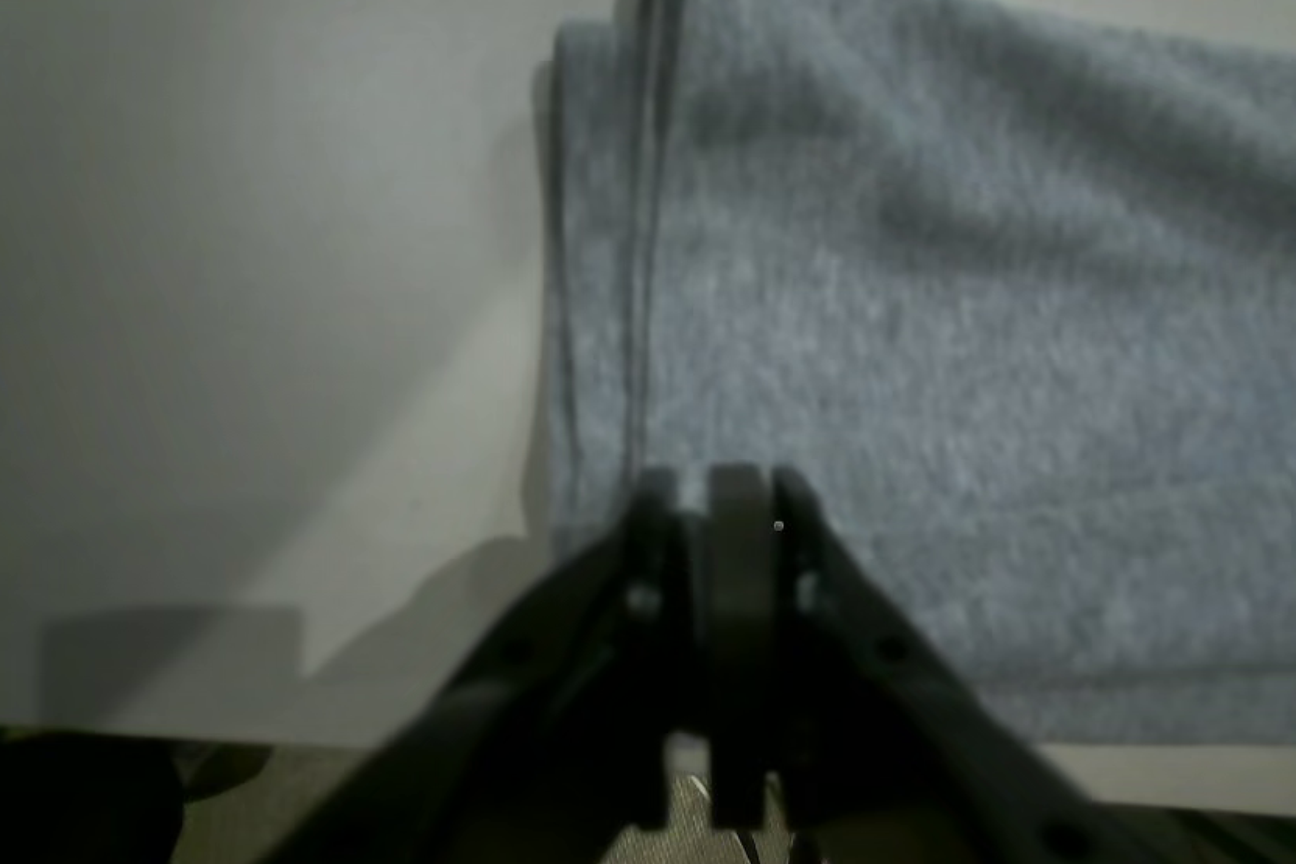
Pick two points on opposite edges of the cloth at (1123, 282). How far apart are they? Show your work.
Actual size ≈ 14.8 cm
Endpoints: (1114, 742), (1128, 31)
Size in the image = √((1128 − 1114)² + (742 − 31)²) = 711 px
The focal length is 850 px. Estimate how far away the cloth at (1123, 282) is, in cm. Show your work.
Distance from the camera = focal length × actual size ÷ size in the image = 850 × 14.8 ÷ 711 = 17.7 cm
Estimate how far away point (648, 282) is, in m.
0.164
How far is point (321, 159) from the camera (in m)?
0.160
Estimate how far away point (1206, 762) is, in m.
0.195
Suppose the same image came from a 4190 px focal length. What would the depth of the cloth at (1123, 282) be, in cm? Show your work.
Distance from the camera = focal length × actual size ÷ size in the image = 4190 × 14.8 ÷ 711 = 87.2 cm
